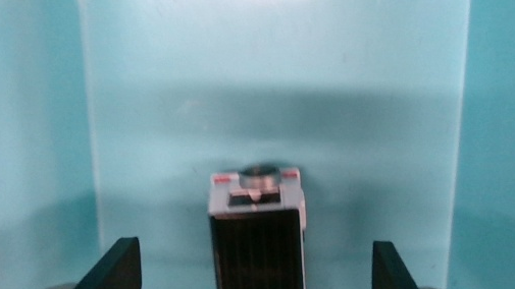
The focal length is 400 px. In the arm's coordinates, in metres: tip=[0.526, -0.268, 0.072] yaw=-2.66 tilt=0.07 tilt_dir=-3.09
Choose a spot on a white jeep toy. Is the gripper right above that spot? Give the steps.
White jeep toy: at (259, 264)
Going straight down, the gripper lands at: (259, 228)
Offset right in the picture ≈ 0.000 m
Offset up in the picture ≈ -0.018 m
Picture right, in the arm's axes = (cos(yaw), sin(yaw)) = (cos(-2.66), sin(-2.66)) = (-0.886, -0.463)
Picture up, in the arm's axes = (-sin(yaw), cos(yaw)) = (0.463, -0.886)
Move = offset right × picture right + offset up × picture up = 0.000 × (-0.886, -0.463) + (-0.018) × (0.463, -0.886) = (-0.008, 0.016) m
Goal = tip + move = (0.526, -0.268) + (-0.008, 0.016) = (0.518, -0.252) m
Distance to move = √((-0.008)² + 0.016²) = 0.018 m
Lined up (within 0.02 m)? 0.018 < 0.02, so yes
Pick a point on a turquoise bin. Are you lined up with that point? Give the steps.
Turquoise bin: at (18, 65)
Going straight down, the gripper lands at: (259, 228)
Offset right in the picture ≈ -0.101 m
Offset up in the picture ≈ 0.077 m
Picture right, in the arm's axes = (cos(yaw), sin(yaw)) = (cos(-2.66), sin(-2.66)) = (-0.886, -0.463)
Picture up, in the arm's axes = (-sin(yaw), cos(yaw)) = (0.463, -0.886)
Move = offset right × picture right + offset up × picture up = -0.101 × (-0.886, -0.463) + 0.077 × (0.463, -0.886) = (0.125, -0.021) m
Goal = tip + move = (0.526, -0.268) + (0.125, -0.021) = (0.651, -0.289) m
Distance to move = √(0.125² + (-0.021)²) = 0.127 m
Lined up (within 0.02 m)? 0.127 ≥ 0.02, so no
